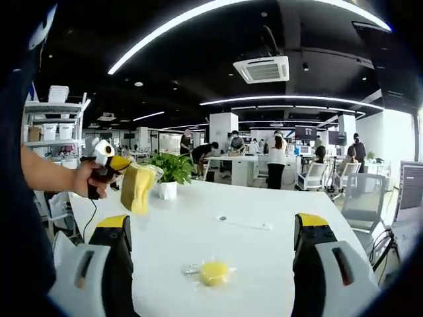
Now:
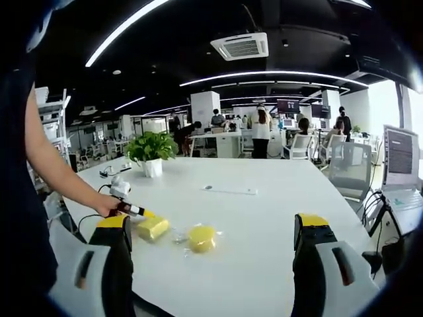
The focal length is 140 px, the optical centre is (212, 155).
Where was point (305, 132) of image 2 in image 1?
[321, 160]
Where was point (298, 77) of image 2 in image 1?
[316, 102]
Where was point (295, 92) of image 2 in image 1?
[312, 117]
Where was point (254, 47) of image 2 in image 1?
[276, 71]
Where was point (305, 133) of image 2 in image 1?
[321, 161]
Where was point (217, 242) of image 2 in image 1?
[229, 278]
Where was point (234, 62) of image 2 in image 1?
[255, 85]
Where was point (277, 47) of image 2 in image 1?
[298, 71]
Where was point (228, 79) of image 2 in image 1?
[247, 102]
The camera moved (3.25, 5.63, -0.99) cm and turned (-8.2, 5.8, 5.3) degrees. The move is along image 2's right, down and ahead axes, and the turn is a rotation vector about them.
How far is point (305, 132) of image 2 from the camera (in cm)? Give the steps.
Same point in image 1: (321, 160)
Lens distortion: too large to triangulate
Depth: about 201.3 cm
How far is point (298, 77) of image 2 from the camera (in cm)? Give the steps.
Same point in image 1: (316, 102)
Lens distortion: too large to triangulate
Depth: about 366.2 cm
